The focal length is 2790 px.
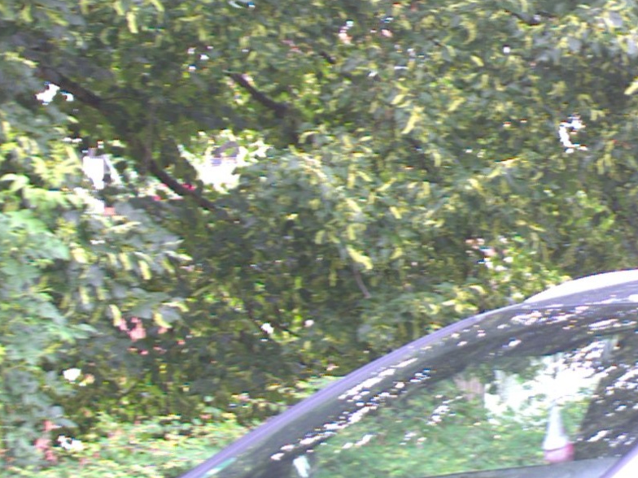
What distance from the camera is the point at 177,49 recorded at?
961 cm

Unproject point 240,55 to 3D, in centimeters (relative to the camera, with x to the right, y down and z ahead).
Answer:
(-27, -63, 972)

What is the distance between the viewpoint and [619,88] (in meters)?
9.67

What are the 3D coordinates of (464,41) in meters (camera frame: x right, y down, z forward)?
(0.51, -0.69, 9.78)

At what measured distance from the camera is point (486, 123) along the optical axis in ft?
31.4

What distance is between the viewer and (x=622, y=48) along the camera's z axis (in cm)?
939

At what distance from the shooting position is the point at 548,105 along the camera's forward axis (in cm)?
971

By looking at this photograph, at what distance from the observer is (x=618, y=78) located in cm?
966

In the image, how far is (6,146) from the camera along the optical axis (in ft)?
27.1

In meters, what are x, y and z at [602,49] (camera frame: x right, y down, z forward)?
(0.96, -0.64, 9.42)

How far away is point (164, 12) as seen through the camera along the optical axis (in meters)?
8.53

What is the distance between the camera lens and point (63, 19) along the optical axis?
833 centimetres
